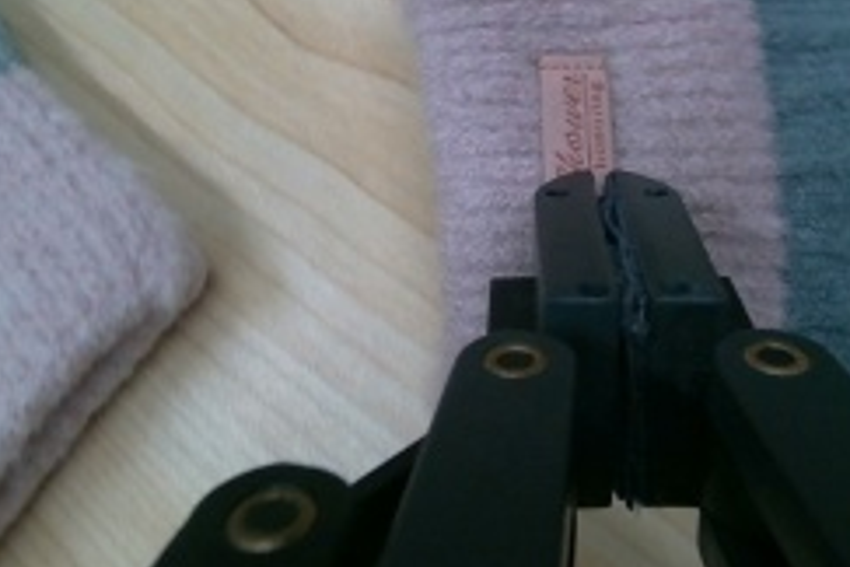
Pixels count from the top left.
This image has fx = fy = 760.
If I put my fingers on the right side of the small salmon label at x=571, y=71, from the camera's view, are they between the small salmon label at x=571, y=71 and the knitted glove at x=1, y=267? No
Put a dot at the midpoint of the knitted glove at x=1, y=267 and the small salmon label at x=571, y=71: is the knitted glove at x=1, y=267 to the dot's right or left? Left
